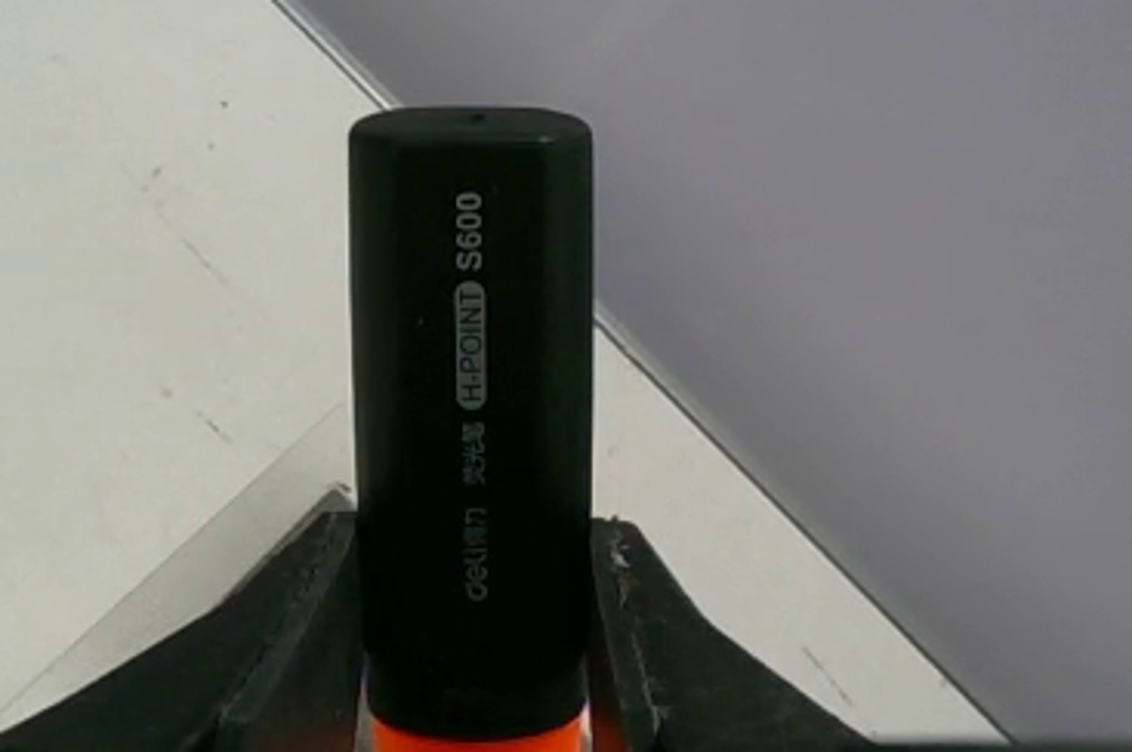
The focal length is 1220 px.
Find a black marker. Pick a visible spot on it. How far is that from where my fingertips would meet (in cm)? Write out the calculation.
Where the fingertips would meet: at (476, 545), depth ≈ 14.9 cm
Black marker: at (470, 198), depth ≈ 11.8 cm
Ahead = object depth − fingertip depth = 11.8 − 14.9 = -3.1 cm
Right of the fingertips ≈ 0.1 cm
Down from the fingertips ≈ -3.7 cm
Distance = √(ahead² + right² + down²) = √((-3.1)² + 0.1² + (-3.7)²) = 4.8 cm
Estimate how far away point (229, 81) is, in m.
0.442
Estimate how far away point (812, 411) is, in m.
0.546
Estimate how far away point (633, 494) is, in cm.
45.9
